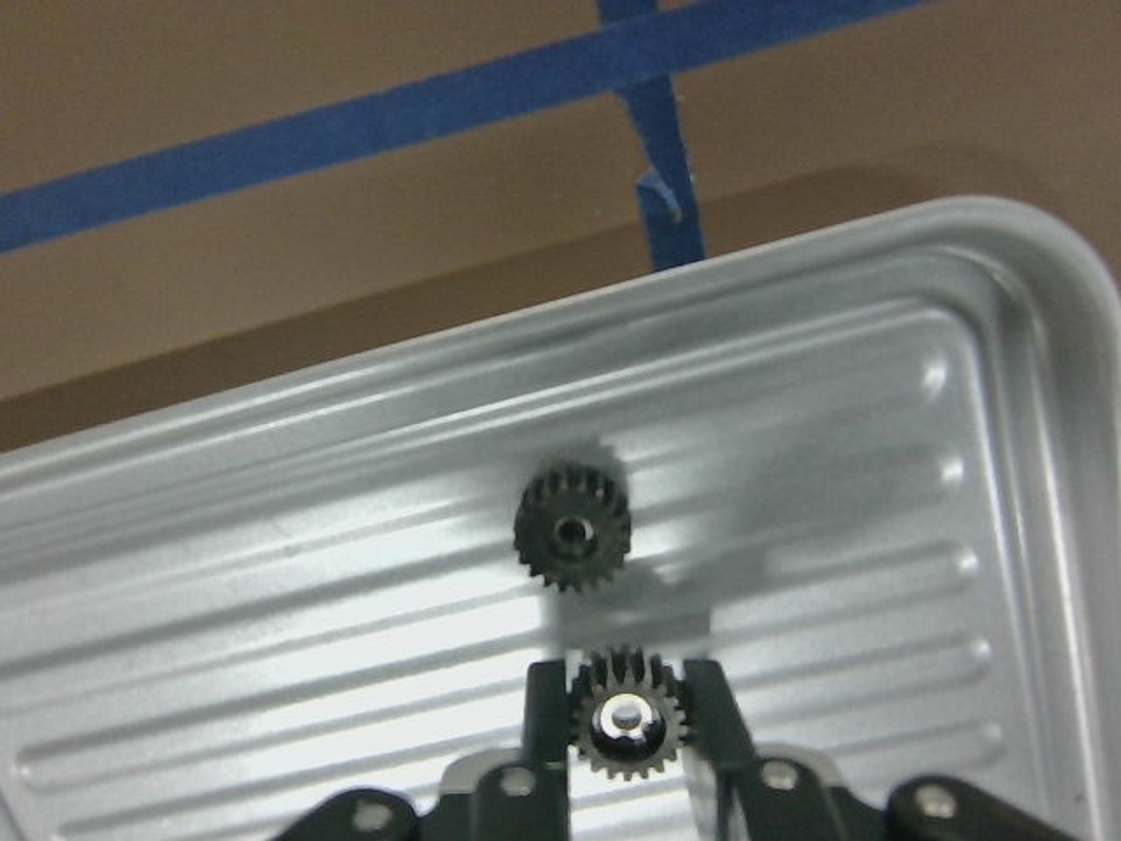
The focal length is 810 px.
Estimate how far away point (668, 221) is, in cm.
14.4
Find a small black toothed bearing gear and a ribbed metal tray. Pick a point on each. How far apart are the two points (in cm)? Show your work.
Small black toothed bearing gear: at (573, 517), depth ≈ 14.4 cm
Ribbed metal tray: at (270, 605), depth ≈ 16.4 cm
Difference in the image plane ≈ 6.4 cm
Depth difference = 16.4 − 14.4 = 2.0 cm
Total distance = √(difference in the image plane² + depth difference²) = √(6.4² + 2.0²) = 6.7 cm
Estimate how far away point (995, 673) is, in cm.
16.2
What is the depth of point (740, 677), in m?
0.164
